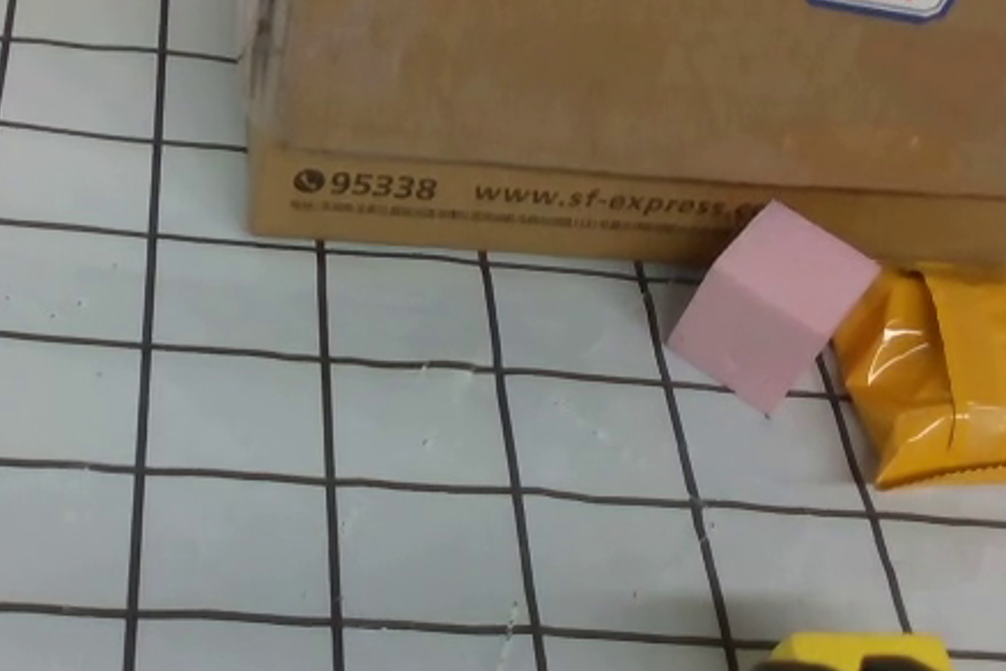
Q1. Down or up: in the picture, where is the box near (524, 47) compared with the yellow snack packet?
[A] up
[B] down
A1. A

Q2. In terms of width, is the pink cube near (779, 290) larger than 2 inches?
[A] No
[B] Yes
A2. A

Q3. The pink cube near (779, 290) is the destination. Which way should the box near (524, 47) be pushed: left or right?
[A] left
[B] right
A3. B

Q4. Imagine someone sliding the yellow snack packet over to the pink cube near (779, 290). Right or left, in the image?
[A] right
[B] left
A4. B

Q5. From the box near (524, 47), is the pink cube near (779, 290) down or up in the frame?
[A] up
[B] down
A5. B

